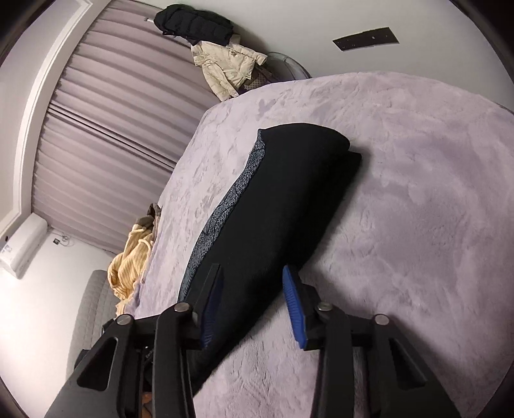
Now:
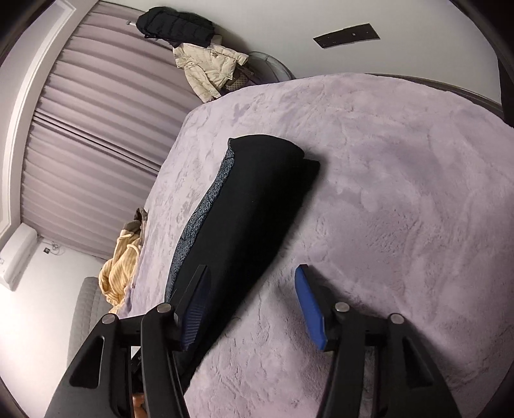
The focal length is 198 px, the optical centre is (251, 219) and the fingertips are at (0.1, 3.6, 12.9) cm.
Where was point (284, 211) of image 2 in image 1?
[324, 204]
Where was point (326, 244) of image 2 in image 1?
[372, 238]
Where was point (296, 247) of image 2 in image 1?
[338, 241]
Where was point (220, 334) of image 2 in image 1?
[245, 336]
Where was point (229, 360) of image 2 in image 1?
[255, 364]
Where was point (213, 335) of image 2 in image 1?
[237, 337]
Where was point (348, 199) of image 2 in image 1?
[395, 192]
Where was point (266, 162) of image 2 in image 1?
[305, 153]
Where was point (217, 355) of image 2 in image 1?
[239, 359]
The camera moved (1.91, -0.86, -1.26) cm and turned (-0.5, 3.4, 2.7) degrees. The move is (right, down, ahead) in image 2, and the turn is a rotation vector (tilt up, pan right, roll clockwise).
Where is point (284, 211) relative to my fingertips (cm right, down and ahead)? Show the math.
Match in image 1: (324, 204)
Lens distortion: too large to triangulate
Depth by eye ≈ 15.2 cm
Right of the camera = (x - centre x) * depth / focal length = (284 - 251) * 15.2 / 198 = 2.5 cm
Down from the camera = (y - centre y) * depth / focal length = (211 - 219) * 15.2 / 198 = -0.6 cm
Offset = (right, down, depth) - fingertips = (2.5, -0.6, 15.2) - (0.1, 3.6, 12.9) = (2.4, -4.2, 2.3) cm
Between the fingers? no
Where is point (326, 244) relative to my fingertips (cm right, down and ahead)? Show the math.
Match in image 1: (372, 238)
Lens distortion: too large to triangulate
Depth by eye ≈ 11.5 cm
Right of the camera ≈ 4.6 cm
Down from the camera ≈ 1.5 cm
Offset = (right, down, depth) - fingertips = (4.6, 1.5, 11.5) - (0.1, 3.6, 12.9) = (4.5, -2.1, -1.4) cm
Between the fingers? no
